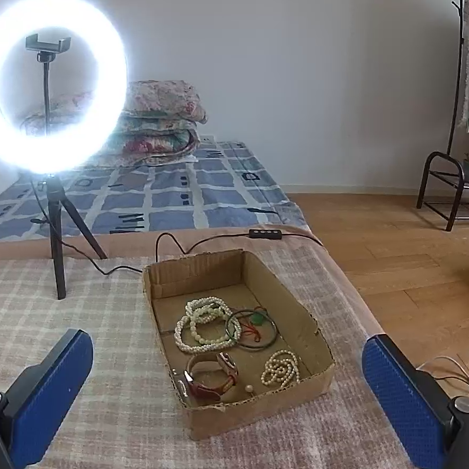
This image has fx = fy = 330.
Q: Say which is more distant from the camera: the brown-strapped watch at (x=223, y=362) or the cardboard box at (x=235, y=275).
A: cardboard box
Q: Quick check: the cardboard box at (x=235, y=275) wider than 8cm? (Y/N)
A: Y
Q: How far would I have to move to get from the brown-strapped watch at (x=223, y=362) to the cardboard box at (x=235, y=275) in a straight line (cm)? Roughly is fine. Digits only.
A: 19
